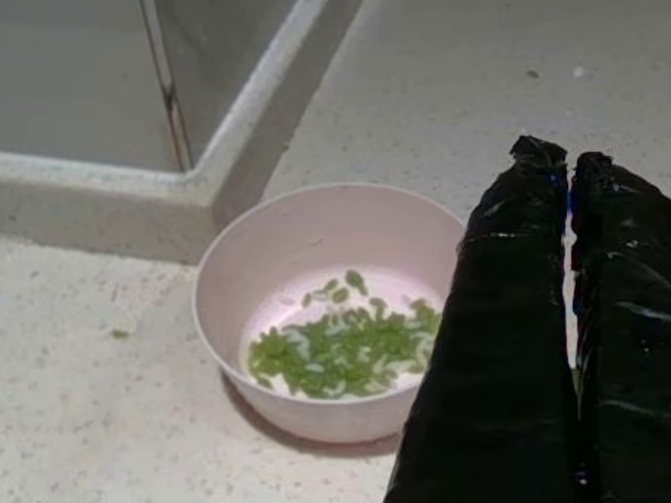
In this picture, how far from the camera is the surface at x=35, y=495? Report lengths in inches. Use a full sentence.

The z-distance from the camera to the surface at x=35, y=495 is 14.9 inches.

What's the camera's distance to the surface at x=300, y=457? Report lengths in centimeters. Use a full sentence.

The surface at x=300, y=457 sits 38.0 centimeters from the camera.

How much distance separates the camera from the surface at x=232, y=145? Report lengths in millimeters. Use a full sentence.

The surface at x=232, y=145 sits 464 millimeters from the camera.

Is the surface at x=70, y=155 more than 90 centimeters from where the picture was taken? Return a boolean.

false

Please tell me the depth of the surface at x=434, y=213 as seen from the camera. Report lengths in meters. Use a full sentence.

The surface at x=434, y=213 appears at a camera distance of 0.408 meters.

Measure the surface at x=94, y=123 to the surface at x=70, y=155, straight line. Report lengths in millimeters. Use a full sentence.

The real-world distance between the surface at x=94, y=123 and the surface at x=70, y=155 is approximately 25 millimeters.

